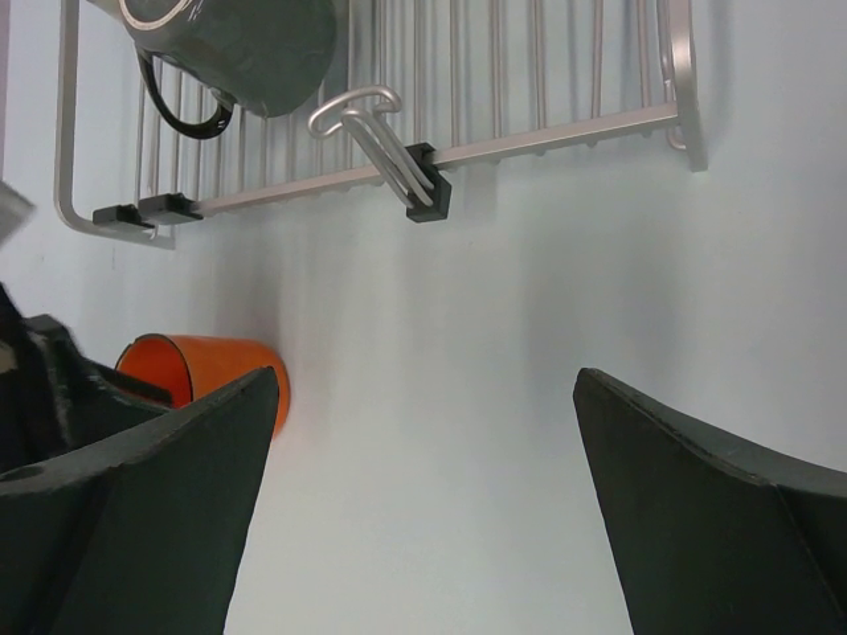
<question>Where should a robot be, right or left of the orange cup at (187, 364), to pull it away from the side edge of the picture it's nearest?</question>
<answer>right</answer>
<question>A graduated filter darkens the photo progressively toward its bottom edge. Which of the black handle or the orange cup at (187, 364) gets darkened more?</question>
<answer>the orange cup</answer>
